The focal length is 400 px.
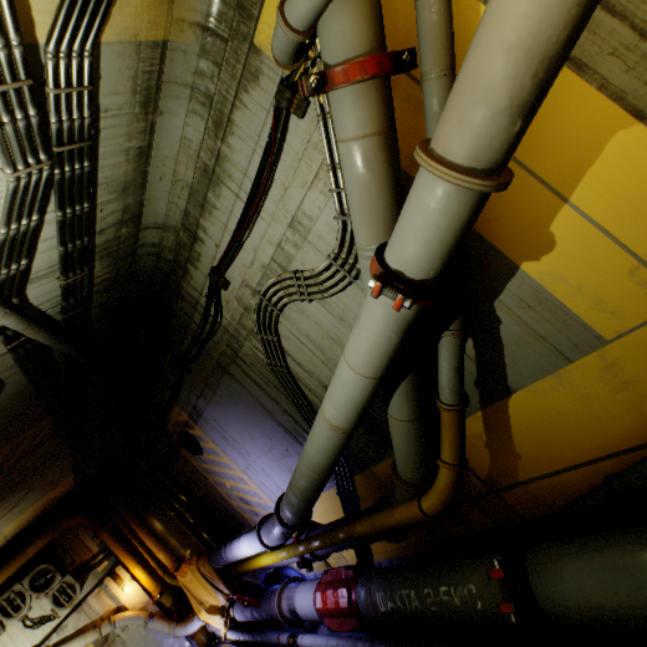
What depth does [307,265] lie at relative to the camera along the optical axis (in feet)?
16.8

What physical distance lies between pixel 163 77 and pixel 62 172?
152 cm

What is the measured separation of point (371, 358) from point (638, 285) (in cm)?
224

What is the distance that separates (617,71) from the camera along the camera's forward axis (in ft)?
9.07

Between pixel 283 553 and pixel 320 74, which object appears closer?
pixel 320 74

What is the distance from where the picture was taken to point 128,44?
367cm

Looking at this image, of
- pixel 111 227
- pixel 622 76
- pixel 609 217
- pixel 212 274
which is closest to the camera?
pixel 622 76

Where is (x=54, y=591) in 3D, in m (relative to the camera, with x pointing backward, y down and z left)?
(-12.33, 8.38, 8.48)

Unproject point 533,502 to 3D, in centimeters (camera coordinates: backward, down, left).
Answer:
(-518, 221, -259)

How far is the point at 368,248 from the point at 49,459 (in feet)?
35.8

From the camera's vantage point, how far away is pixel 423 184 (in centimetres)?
264

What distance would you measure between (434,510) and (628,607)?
66.6 inches

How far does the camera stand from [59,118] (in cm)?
353

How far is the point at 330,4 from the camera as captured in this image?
108 inches

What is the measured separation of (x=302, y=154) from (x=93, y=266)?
12.0ft

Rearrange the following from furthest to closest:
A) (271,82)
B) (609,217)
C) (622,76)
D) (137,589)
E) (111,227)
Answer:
(137,589), (111,227), (271,82), (609,217), (622,76)

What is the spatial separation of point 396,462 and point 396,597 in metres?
2.29

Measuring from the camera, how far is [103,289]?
6.41 metres

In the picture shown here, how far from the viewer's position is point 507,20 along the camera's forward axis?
198cm

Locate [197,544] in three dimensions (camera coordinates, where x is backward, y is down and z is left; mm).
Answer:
(-15361, 8466, 4907)

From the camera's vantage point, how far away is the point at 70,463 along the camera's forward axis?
11823 mm

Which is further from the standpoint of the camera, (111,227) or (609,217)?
(111,227)

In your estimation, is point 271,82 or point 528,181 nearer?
point 528,181
